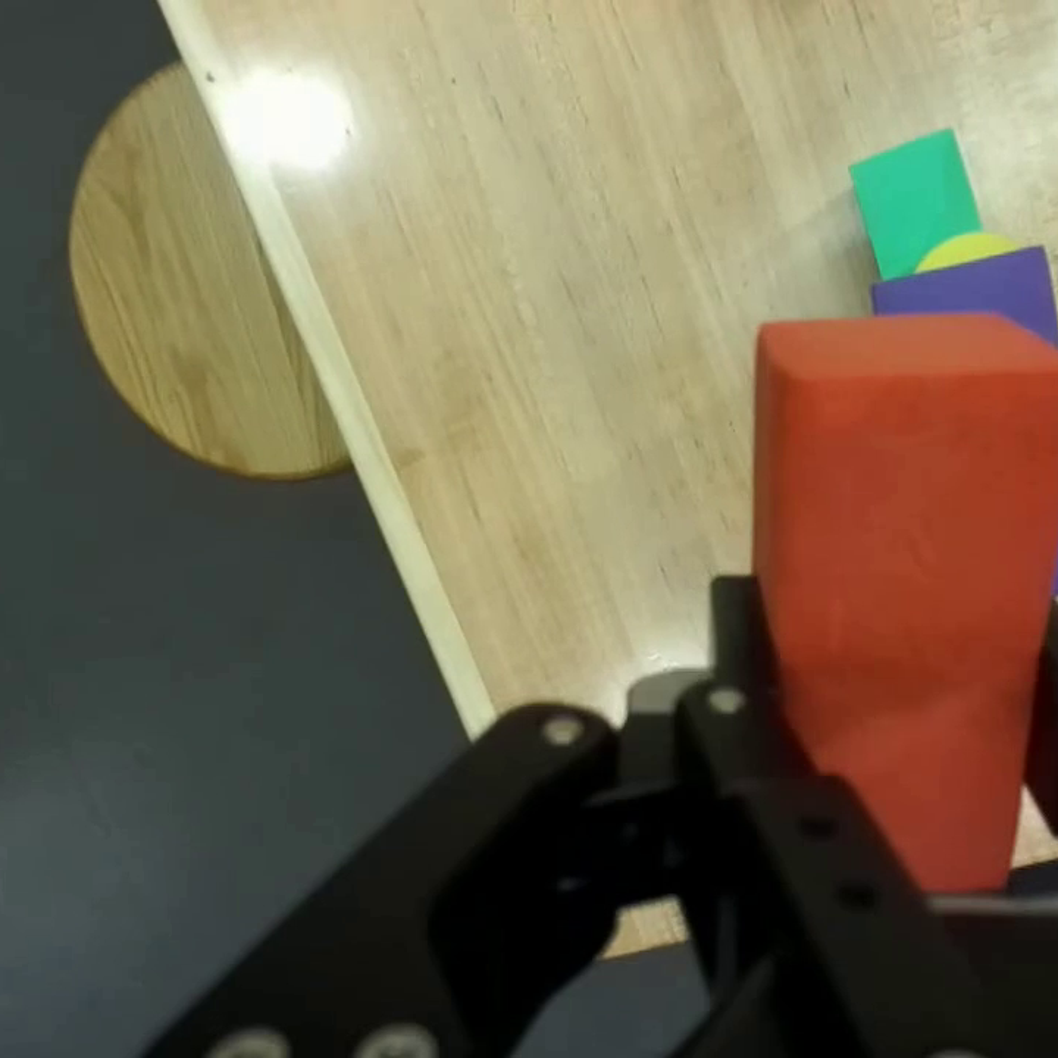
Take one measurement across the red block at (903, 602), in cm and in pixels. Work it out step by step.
True span ≈ 3.7 cm
Edges: (761, 601), (1052, 605)
Span in the image = √((1052 − 761)² + (605 − 601)²) = 291 px
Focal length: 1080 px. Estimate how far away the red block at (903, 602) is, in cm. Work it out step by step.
Distance = focal length × true span ÷ span in the image = 1080 × 3.7 ÷ 291 = 13.7 cm
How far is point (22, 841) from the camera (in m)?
1.95
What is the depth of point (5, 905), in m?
2.00
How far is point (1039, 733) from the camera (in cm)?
14.7
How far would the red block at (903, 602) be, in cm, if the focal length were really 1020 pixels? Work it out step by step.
Distance = focal length × true span ÷ span in the image = 1020 × 3.7 ÷ 291 = 13.0 cm
